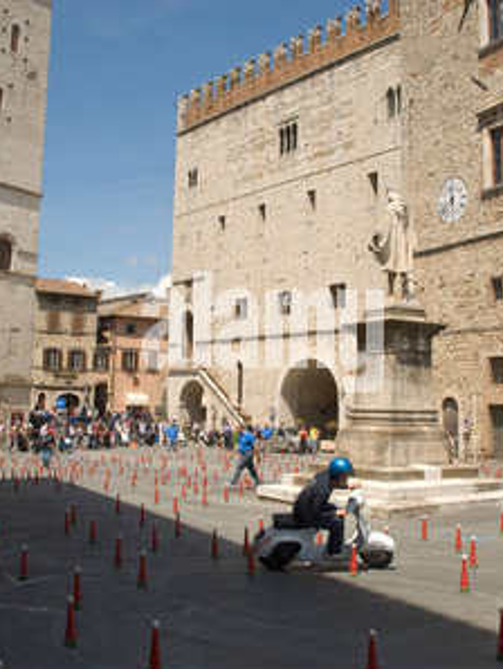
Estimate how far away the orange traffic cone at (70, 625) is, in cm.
539.8
